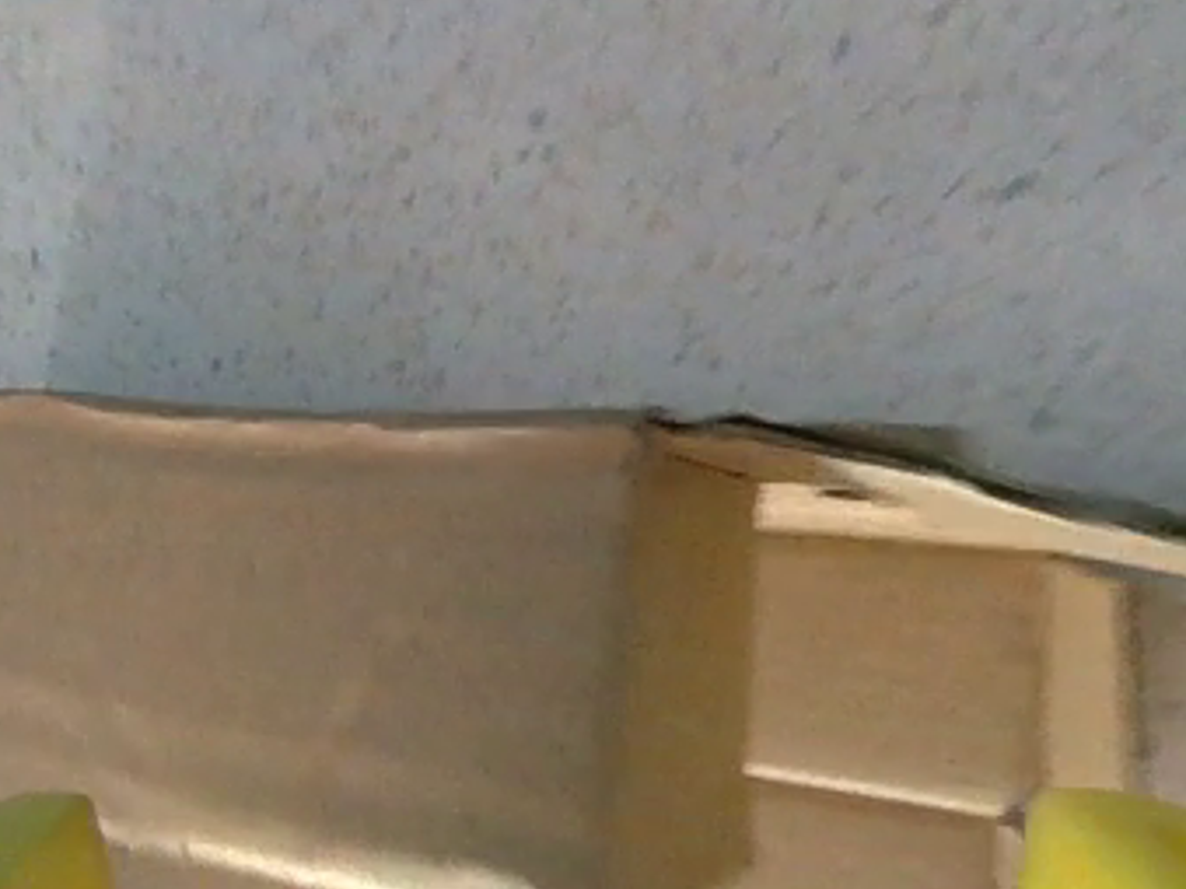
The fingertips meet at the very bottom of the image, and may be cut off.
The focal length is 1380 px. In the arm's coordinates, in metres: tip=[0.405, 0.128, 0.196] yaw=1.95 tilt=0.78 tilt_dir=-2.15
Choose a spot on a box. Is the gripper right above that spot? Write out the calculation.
Box: pixel (662, 708)
Where the gripper would land: (1048, 675)
Gap right in the picture ~ -0.008 m
Gap up in the picture ~ 0.007 m (as if seen from straight overhead; perspective puts the point's pixel below the landing spot)
Picture right, in the arm's axes = (cos(yaw), sin(yaw)) = (cos(1.95), sin(1.95)) = (-0.370, 0.929)
Picture up, in the arm's axes = (-sin(yaw), cos(yaw)) = (-0.929, -0.370)
Move = gap right * picture right + gap up * picture up = -0.008 * (-0.370, 0.929) + 0.007 * (-0.929, -0.370) = (-0.004, -0.010) m
New position = tip + move = (0.405, 0.128) + (-0.004, -0.010) = (0.401, 0.118) m
Length of the move = sqrt((-0.004)**2 + (-0.010)**2) = 0.011 m
Lined up (within 0.02 m)? 0.011 < 0.02, so yes
